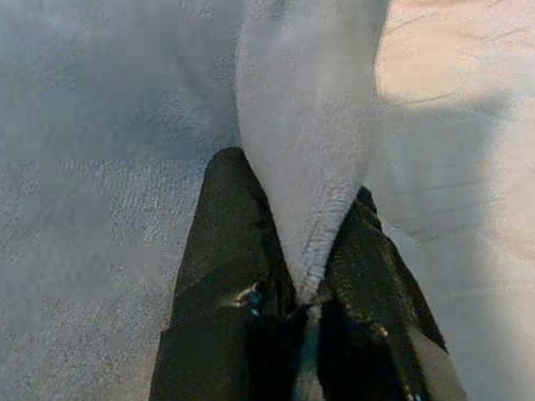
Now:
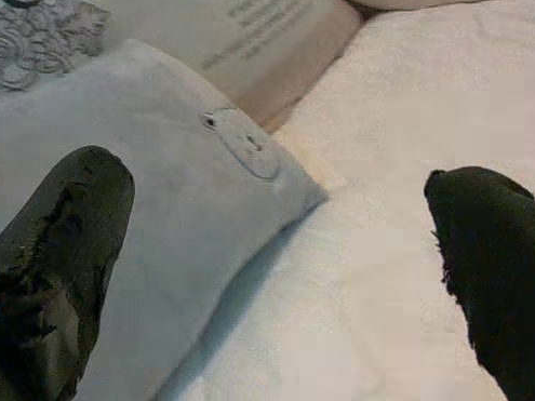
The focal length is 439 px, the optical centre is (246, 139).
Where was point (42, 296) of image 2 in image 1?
on the gripper
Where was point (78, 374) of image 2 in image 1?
on the gripper
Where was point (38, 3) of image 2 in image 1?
out of view
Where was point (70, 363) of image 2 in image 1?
on the gripper
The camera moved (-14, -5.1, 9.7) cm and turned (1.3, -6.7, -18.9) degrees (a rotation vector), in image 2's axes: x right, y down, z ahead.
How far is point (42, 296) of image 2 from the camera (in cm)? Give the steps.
Same point in image 1: it moves with the camera, so can't triangulate
Estimated depth ≈ 6.0 cm
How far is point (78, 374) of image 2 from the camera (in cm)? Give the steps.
Same point in image 1: it moves with the camera, so can't triangulate
Estimated depth ≈ 7.2 cm
